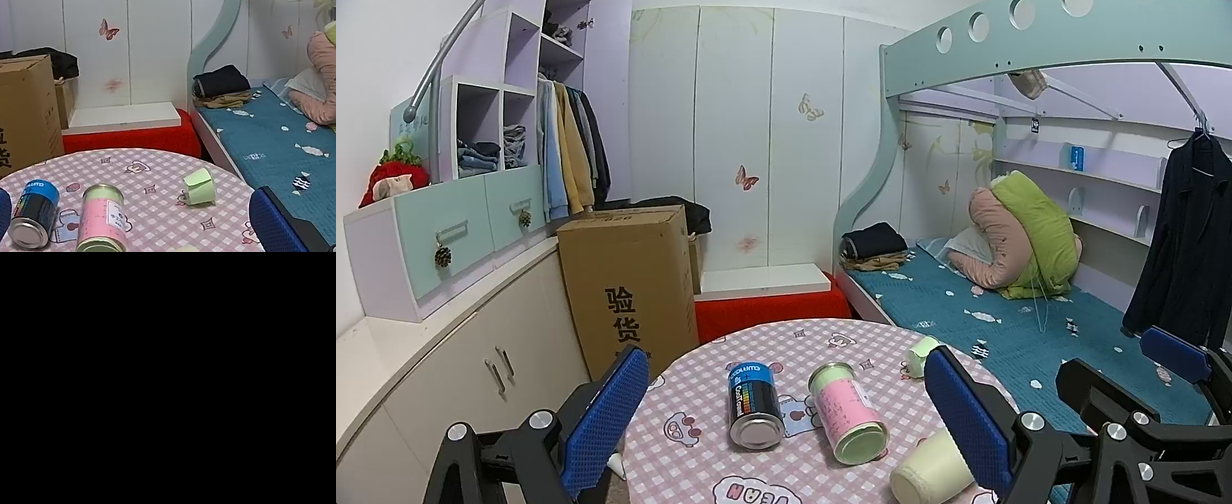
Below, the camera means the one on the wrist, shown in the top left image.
the small green cup seen at (x=199, y=188) grip opening: 50 millimetres.
distant one of the pink-and-green can seen at (x=103, y=227), the cardboard box seen at (x=5, y=122): The cardboard box.
